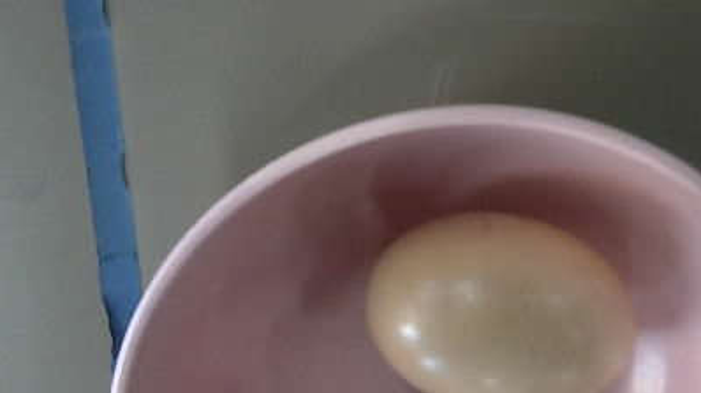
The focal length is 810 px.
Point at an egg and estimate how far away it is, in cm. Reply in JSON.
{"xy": [499, 311], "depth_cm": 16.6}
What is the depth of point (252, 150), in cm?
19.2
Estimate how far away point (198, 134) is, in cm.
19.1
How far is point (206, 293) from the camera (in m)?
0.156
